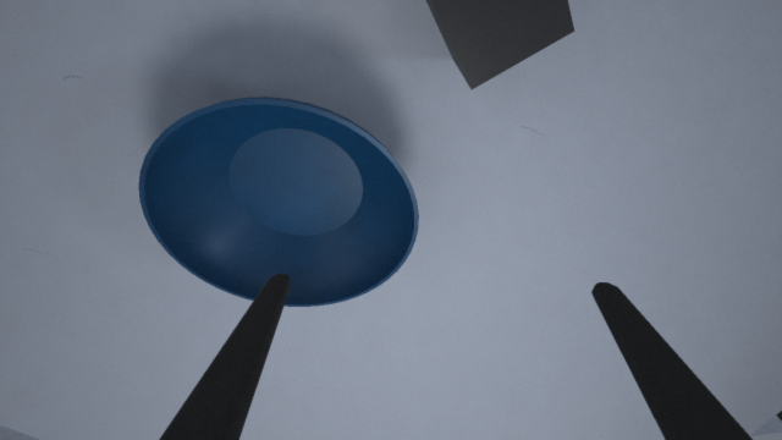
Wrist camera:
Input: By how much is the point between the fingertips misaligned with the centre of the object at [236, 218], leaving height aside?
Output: 80 millimetres
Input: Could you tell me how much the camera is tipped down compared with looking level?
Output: 49 deg
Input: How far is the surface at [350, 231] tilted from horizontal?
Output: 41 deg
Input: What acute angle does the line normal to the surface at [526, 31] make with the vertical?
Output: 0 deg
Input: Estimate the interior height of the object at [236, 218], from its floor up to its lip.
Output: 36 millimetres
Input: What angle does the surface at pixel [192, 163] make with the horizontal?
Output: 47 deg
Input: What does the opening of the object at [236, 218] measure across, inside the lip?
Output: 133 millimetres
